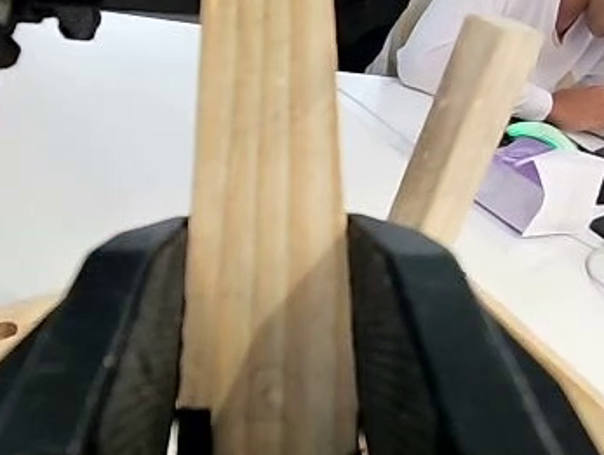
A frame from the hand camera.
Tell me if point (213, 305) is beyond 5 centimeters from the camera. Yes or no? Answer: yes
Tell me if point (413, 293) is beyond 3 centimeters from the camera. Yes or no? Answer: yes
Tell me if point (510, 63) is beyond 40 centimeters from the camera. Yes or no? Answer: no
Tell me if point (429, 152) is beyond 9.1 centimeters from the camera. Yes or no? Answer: yes
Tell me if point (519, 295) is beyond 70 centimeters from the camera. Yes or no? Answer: no
